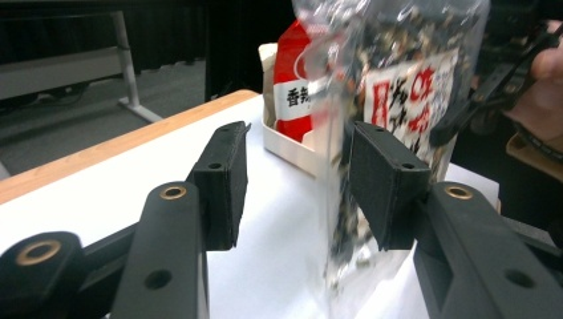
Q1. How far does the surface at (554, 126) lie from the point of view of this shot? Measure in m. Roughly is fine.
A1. 0.28 m

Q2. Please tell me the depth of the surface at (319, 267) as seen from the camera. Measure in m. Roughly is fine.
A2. 0.32 m

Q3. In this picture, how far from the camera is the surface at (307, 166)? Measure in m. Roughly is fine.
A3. 0.44 m

